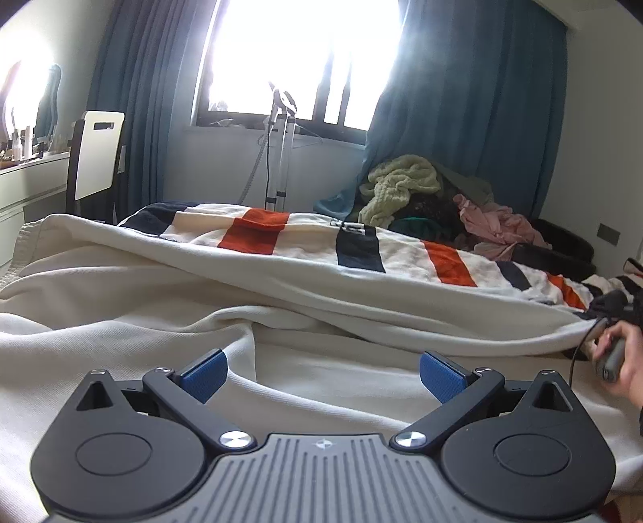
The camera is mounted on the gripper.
Depth comparison of point 332,33 and point 199,277: the farther is point 332,33.
Point 547,104 lies at roughly 4.6 feet from the camera.
The camera sees point 260,167 at a depth of 5.1 feet.
The z-distance from the camera to point 370,25 is 4.4 feet.
